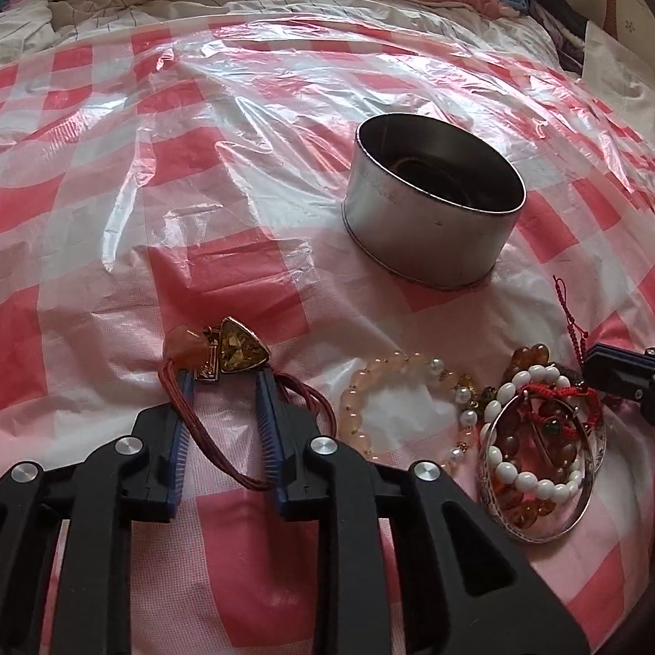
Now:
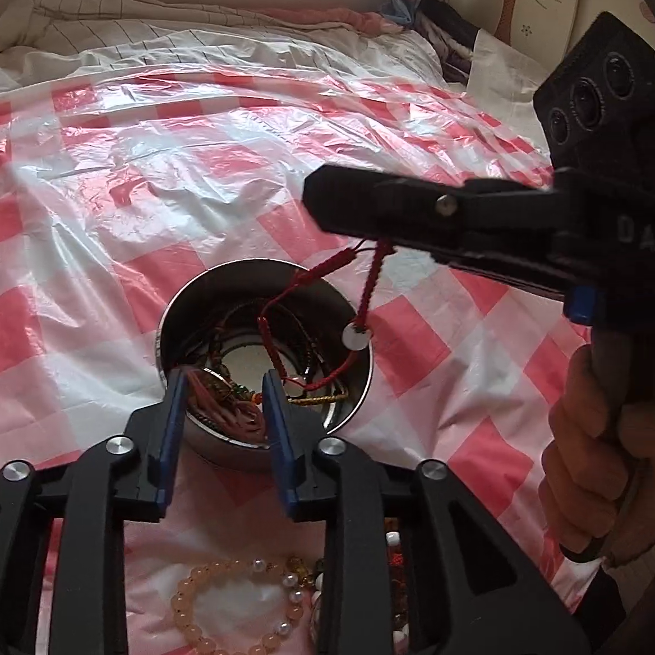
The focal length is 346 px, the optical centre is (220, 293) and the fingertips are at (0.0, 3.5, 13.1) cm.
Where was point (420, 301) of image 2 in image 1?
[550, 199]
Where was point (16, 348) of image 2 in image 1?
[205, 160]
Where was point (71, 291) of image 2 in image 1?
[258, 133]
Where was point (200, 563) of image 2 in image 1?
[379, 356]
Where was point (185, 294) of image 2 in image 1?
[371, 124]
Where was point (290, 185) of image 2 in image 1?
[436, 102]
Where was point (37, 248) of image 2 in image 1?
[221, 108]
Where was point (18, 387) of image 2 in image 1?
[205, 185]
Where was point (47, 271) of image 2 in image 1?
[234, 121]
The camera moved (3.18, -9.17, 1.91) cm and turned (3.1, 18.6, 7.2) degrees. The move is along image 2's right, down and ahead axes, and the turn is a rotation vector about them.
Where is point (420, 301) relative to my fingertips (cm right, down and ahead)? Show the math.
Match in image 1: (550, 199)
Lens distortion: too large to triangulate
Depth ≈ 21.4 cm
Right of the camera ≈ 14.1 cm
Down from the camera ≈ 0.6 cm
Offset = (right, down, depth) - fingertips = (14.1, 0.6, 21.4) - (0.0, 3.5, 13.1) = (14.1, -2.9, 8.3) cm
Is that point where the fingertips would close? no
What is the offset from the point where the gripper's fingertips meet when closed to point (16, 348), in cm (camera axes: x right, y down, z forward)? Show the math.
Match in image 1: (205, 160)
Lens distortion: too large to triangulate
Depth ≈ 16.5 cm
Right of the camera ≈ -11.2 cm
Down from the camera ≈ 3.0 cm
Offset = (right, down, depth) - fingertips = (-11.2, 3.0, 16.5) - (0.0, 3.5, 13.1) = (-11.2, -0.5, 3.4) cm
Is that point where the fingertips would close? no
